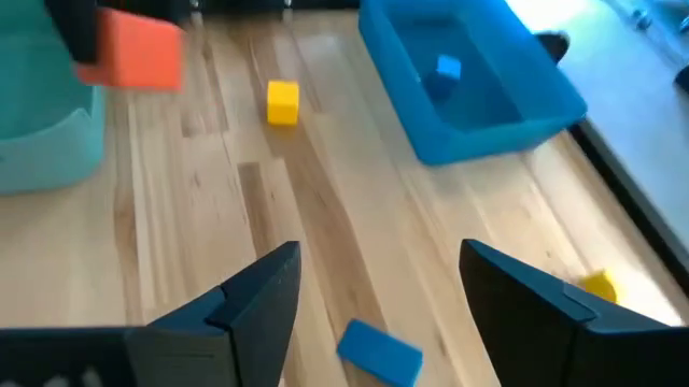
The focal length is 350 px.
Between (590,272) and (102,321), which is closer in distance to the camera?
(102,321)

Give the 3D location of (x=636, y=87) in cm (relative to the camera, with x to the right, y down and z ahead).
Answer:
(169.6, -63.7, 206.0)

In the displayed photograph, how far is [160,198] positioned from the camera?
0.976 ft

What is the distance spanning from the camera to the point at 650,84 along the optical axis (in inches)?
82.96

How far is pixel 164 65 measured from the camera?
165 millimetres

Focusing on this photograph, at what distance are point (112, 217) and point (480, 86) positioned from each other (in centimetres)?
42.8

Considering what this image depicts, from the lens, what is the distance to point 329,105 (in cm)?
38.5

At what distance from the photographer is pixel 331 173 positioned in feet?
1.126

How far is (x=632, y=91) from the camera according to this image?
203.2 cm

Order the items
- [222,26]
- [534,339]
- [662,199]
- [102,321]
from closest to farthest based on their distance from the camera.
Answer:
[534,339]
[102,321]
[222,26]
[662,199]

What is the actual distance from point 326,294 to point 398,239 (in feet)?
0.277

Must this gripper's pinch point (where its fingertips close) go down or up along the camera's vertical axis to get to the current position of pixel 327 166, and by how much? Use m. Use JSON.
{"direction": "up", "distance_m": 0.047}

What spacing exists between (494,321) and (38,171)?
313mm

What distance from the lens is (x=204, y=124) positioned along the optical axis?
34.1 cm

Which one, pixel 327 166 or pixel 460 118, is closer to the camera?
pixel 327 166

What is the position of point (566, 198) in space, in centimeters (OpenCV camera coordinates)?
(24.3, 0.4, 39.3)

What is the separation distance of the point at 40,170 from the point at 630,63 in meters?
2.872

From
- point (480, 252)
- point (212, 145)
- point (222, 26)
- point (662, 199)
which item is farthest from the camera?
point (662, 199)

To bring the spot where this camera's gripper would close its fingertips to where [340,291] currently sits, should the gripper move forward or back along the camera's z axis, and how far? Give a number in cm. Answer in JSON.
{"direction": "forward", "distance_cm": 18.1}

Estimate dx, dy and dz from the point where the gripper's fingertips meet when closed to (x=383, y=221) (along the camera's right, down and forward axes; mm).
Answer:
(20, 7, 221)

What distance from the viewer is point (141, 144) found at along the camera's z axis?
31.8 cm

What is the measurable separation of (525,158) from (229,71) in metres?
0.350

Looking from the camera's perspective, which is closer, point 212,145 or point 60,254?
point 60,254

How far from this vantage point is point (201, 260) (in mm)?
279

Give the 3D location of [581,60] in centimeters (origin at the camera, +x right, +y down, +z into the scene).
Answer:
(138.1, -80.4, 207.9)

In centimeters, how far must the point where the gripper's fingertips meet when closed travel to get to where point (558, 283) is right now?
4.8

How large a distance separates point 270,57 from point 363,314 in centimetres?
30.0
